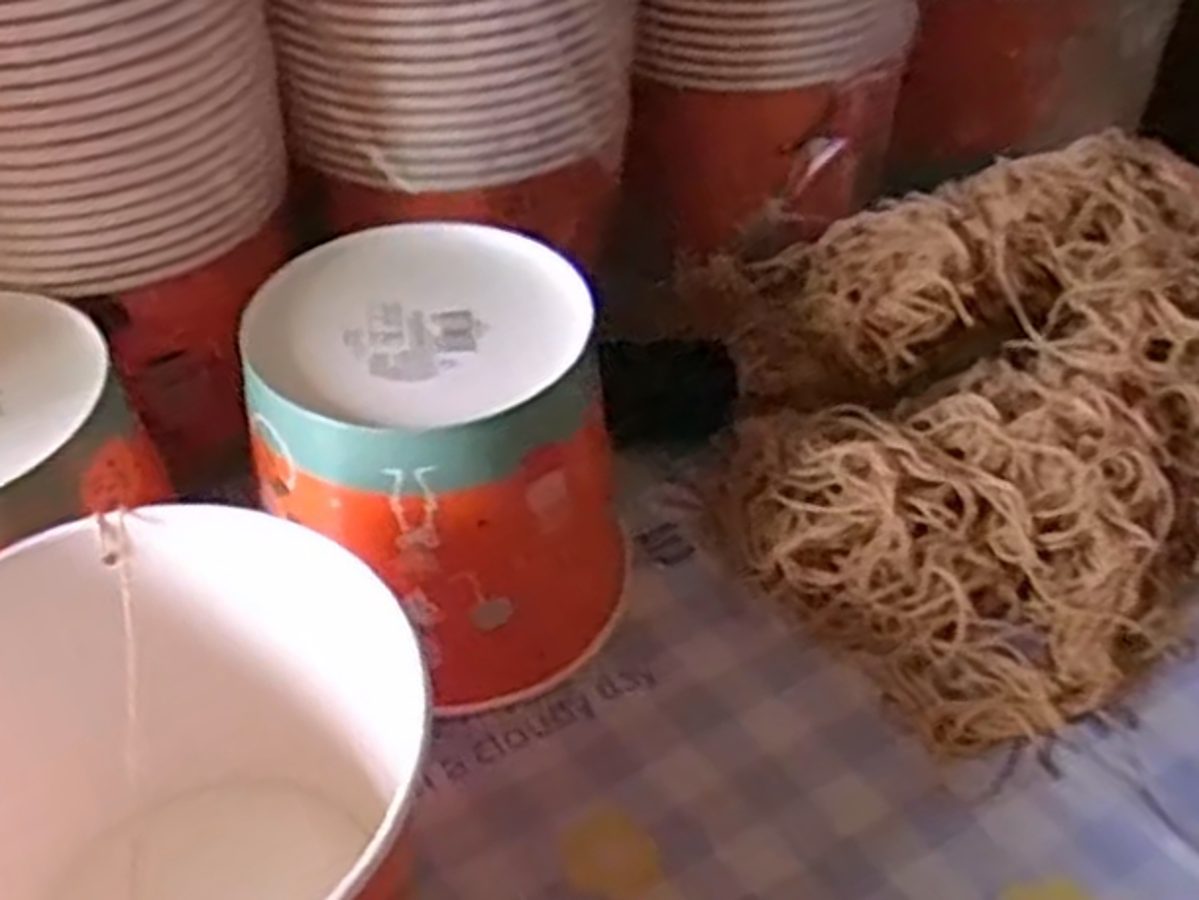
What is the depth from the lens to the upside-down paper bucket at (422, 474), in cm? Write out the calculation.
Opposite edges: (437, 222), (440, 715)
True size parallel to the image plane: about 19.4 cm
Size in the image = sqrt((440 - 437)^2 + (715 - 222)^2) = 493 px
Focal length: about 1310 px
Distance from the camera = focal length * true size / size in the image = 1310 * 19.4 / 493 = 51.5 cm
